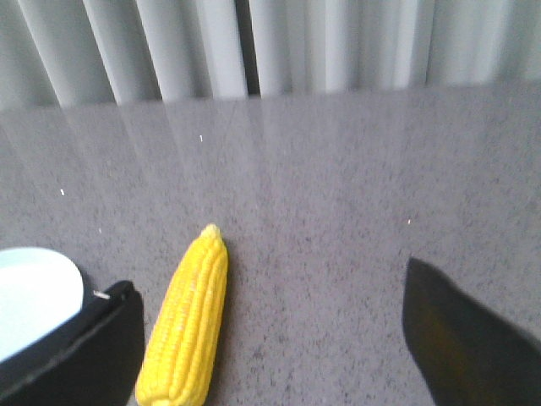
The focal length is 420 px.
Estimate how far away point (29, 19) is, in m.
0.672
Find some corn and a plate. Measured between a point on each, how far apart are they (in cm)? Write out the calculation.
Corn: at (175, 372), depth ≈ 27.3 cm
Plate: at (42, 291), depth ≈ 39.9 cm
Difference in the image plane ≈ 15.6 cm
Depth difference = 39.9 − 27.3 = 12.6 cm
Total distance = √(difference in the image plane² + depth difference²) = √(15.6² + 12.6²) = 20.1 cm
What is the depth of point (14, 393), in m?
0.065
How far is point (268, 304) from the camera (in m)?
0.366
